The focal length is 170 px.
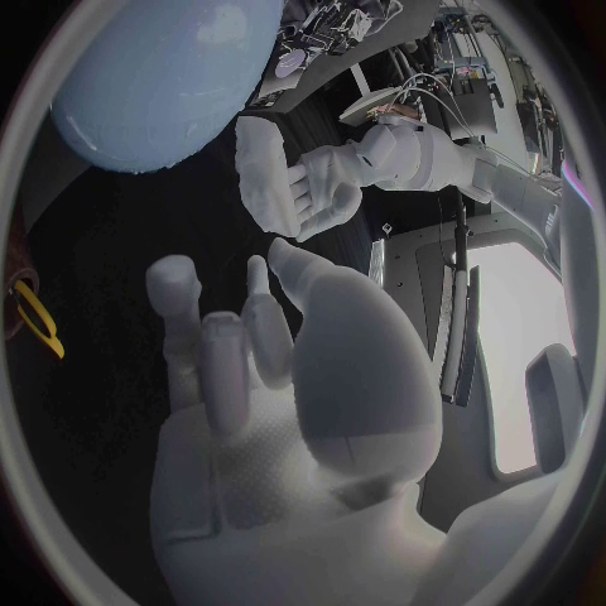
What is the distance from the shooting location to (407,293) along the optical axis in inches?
70.79

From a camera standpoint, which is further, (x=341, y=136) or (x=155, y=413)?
(x=341, y=136)

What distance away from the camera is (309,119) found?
1.37m

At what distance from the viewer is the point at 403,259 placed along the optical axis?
2.19 meters

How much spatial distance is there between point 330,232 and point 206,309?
1.21 metres

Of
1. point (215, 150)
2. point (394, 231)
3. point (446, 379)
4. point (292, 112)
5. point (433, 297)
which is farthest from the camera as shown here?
point (394, 231)

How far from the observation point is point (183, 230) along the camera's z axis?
497 millimetres

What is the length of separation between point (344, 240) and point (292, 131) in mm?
989

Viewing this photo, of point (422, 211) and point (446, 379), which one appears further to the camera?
point (422, 211)

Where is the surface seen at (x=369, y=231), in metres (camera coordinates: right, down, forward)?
(1.260, -1.010, 2.750)

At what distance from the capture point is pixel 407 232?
251.5cm

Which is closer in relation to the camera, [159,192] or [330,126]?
[159,192]

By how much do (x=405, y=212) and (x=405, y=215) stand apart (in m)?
0.04

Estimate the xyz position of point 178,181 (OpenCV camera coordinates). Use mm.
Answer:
(-441, -360, 471)

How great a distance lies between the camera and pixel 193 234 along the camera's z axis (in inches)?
20.82

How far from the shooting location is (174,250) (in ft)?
1.55

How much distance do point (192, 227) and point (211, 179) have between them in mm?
203

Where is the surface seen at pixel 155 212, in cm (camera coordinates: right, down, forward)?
(-47.2, -24.0, 41.4)

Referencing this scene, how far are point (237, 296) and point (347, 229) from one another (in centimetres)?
157.1

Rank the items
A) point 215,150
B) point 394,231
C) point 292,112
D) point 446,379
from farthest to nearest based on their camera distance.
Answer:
point 394,231 > point 292,112 > point 215,150 > point 446,379

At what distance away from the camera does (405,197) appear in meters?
2.25

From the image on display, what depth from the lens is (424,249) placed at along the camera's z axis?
205.7 cm

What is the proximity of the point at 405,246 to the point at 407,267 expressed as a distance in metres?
0.46
